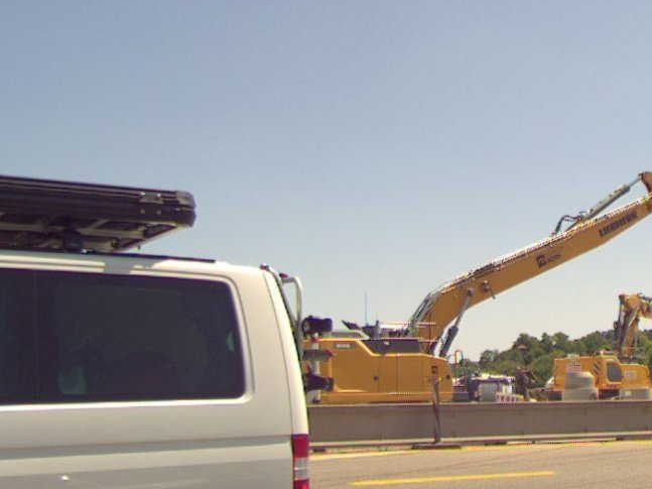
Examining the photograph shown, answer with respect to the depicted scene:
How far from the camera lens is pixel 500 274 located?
2720cm

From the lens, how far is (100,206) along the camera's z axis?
464 centimetres

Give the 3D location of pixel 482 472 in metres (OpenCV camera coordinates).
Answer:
(2.03, 2.82, 12.54)

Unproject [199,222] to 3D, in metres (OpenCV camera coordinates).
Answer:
(-0.60, -0.10, 4.93)

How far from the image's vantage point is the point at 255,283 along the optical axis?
194 inches

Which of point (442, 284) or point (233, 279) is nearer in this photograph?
point (233, 279)

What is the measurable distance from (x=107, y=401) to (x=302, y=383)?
948mm

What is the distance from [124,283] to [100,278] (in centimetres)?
11

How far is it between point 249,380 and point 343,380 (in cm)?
65

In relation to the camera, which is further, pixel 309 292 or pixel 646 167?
pixel 646 167

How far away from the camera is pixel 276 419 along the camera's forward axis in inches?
187

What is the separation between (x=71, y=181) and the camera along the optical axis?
4.61 m

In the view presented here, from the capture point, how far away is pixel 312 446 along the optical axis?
4805 millimetres

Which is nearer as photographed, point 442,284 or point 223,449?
point 223,449

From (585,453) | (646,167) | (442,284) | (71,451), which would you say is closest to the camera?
(71,451)

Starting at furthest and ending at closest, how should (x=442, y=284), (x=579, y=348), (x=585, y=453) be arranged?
(x=579, y=348)
(x=442, y=284)
(x=585, y=453)

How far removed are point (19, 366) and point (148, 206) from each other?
2.93 ft

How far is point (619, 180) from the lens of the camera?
29356 millimetres

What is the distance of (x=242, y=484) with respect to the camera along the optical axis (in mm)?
4628

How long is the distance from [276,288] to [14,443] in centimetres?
140

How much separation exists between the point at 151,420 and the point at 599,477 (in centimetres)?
879

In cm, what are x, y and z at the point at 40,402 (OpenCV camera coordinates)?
(-119, 65, 432)

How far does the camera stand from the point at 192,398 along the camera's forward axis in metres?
4.61
